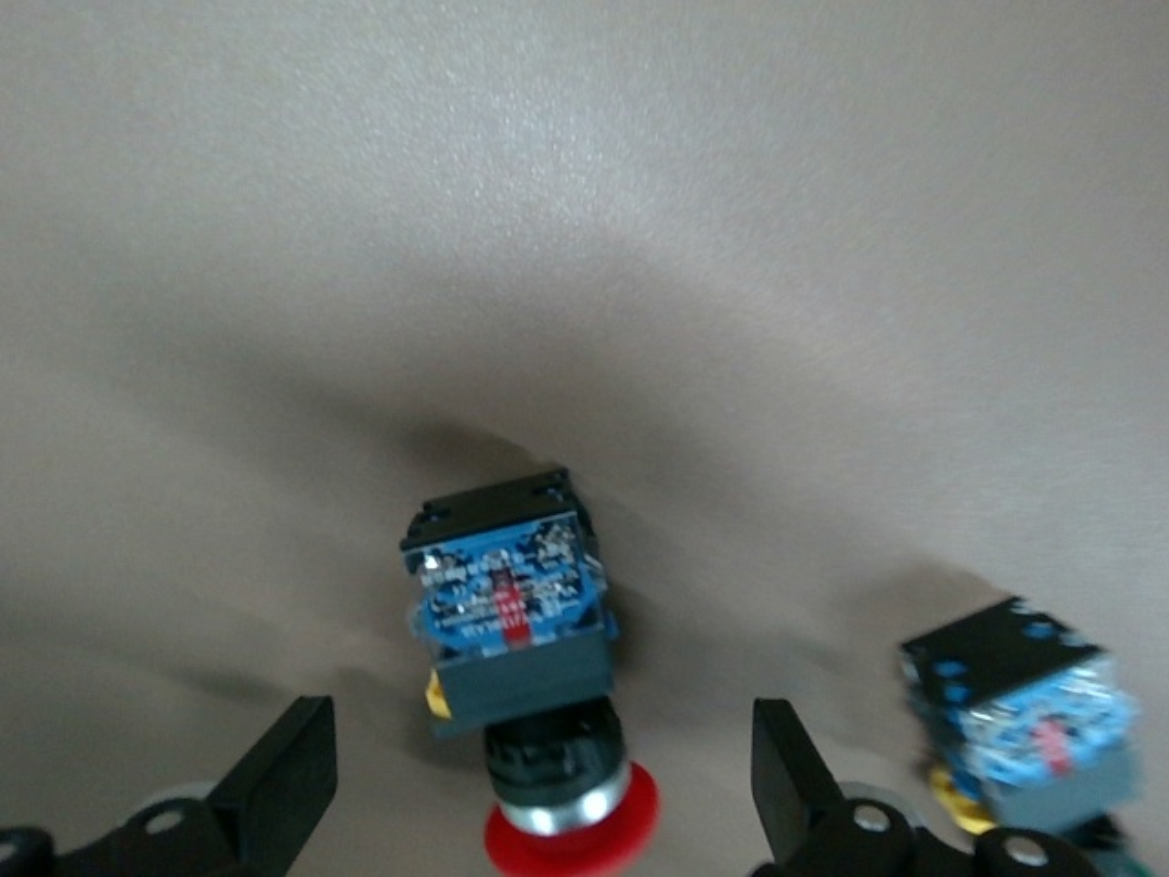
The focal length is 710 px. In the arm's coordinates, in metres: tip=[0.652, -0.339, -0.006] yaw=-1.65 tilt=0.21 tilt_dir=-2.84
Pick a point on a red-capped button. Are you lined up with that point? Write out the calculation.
Red-capped button: at (516, 686)
Where the gripper would land: (545, 714)
Gap right in the picture ≈ -0.006 m
Gap up in the picture ≈ 0.013 m
Picture right, in the arm's axes = (cos(yaw), sin(yaw)) = (cos(-1.65), sin(-1.65)) = (-0.079, -0.997)
Picture up, in the arm's axes = (-sin(yaw), cos(yaw)) = (0.997, -0.079)
Move = gap right * picture right + gap up * picture up = -0.006 * (-0.079, -0.997) + 0.013 * (0.997, -0.079) = (0.013, 0.005) m
New position = tip + move = (0.652, -0.339) + (0.013, 0.005) = (0.665, -0.334) m
Distance to move = sqrt(0.013^2 + 0.005^2) = 0.014 m
Lined up (within 0.02 m)? 0.014 < 0.02, so yes
